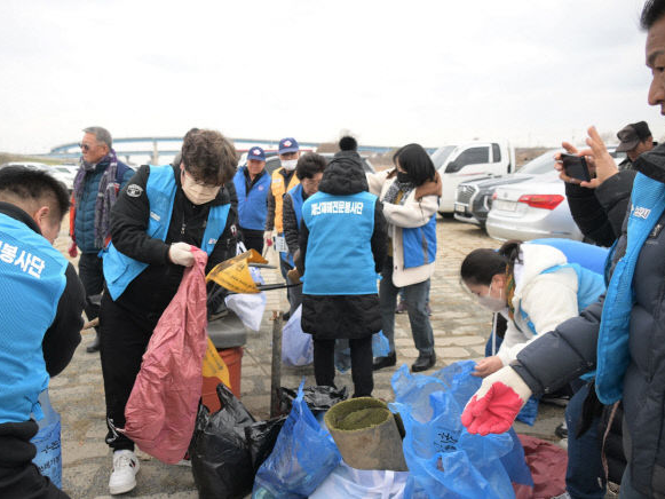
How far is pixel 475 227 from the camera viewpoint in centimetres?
1363

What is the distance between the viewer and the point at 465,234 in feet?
40.0

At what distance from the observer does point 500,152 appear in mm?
13923

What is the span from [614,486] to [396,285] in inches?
94.6

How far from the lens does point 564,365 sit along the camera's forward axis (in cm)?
154

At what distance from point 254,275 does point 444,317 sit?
113 inches

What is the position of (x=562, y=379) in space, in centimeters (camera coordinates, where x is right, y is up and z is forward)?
(70, -39, 156)

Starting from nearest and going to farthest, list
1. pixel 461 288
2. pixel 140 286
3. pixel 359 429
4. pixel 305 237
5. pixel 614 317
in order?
pixel 614 317, pixel 359 429, pixel 140 286, pixel 305 237, pixel 461 288

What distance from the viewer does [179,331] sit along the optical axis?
8.15 feet

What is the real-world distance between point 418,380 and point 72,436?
2.36m

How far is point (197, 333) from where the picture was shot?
2.56m

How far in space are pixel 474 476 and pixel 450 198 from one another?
39.2 feet

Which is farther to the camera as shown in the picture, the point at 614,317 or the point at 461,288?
the point at 461,288

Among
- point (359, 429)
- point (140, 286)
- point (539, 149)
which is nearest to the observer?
point (359, 429)

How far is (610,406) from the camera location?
182 cm

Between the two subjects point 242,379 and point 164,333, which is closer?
point 164,333

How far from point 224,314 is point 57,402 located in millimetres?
1685

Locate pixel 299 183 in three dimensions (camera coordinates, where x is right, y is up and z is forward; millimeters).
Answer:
(-354, 694, 5230)

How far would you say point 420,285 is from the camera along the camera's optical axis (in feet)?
14.0

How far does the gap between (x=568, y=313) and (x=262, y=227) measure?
4597 millimetres

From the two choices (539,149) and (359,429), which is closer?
(359,429)

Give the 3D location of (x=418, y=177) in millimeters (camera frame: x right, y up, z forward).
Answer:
(693, 582, 4095)

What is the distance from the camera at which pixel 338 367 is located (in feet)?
14.7
